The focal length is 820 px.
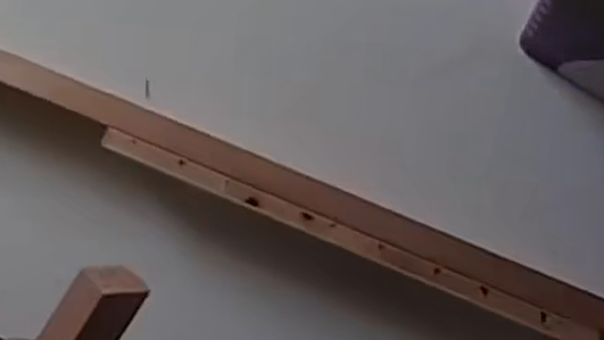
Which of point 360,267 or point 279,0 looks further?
point 279,0

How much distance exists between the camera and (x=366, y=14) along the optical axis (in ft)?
2.935

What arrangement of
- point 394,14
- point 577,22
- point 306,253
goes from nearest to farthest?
point 577,22 → point 306,253 → point 394,14

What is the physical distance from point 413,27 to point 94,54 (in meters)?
0.374

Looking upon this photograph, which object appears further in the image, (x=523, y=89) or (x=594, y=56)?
(x=523, y=89)

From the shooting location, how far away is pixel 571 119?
81.5 cm

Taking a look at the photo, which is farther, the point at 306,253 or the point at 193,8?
the point at 193,8

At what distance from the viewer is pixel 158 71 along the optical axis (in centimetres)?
98.1

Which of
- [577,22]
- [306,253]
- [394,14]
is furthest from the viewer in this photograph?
[394,14]

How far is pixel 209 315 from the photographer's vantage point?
0.787 metres

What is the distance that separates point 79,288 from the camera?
55.5 cm

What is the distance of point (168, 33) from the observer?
0.960 m

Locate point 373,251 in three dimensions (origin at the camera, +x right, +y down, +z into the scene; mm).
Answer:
(61, 70, 707)

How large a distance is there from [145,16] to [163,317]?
1.185 feet

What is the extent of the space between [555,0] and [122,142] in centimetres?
39.8

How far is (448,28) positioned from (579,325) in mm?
336

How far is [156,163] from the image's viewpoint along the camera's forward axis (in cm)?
73.6

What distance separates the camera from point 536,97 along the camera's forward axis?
828 mm

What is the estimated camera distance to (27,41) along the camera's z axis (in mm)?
951

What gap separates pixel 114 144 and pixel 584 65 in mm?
432

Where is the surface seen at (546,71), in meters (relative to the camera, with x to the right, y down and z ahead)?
(0.241, -0.097, 0.806)

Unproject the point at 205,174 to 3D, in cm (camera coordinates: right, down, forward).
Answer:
(-8.6, 0.4, 73.0)

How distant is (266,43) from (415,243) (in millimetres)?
343
